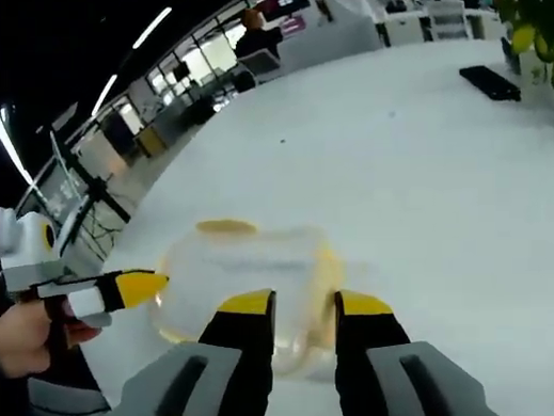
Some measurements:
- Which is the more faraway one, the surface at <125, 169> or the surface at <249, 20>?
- The surface at <125, 169>.
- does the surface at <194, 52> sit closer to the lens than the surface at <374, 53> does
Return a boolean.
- False
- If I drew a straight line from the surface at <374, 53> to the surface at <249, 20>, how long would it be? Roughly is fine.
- 1740 mm.
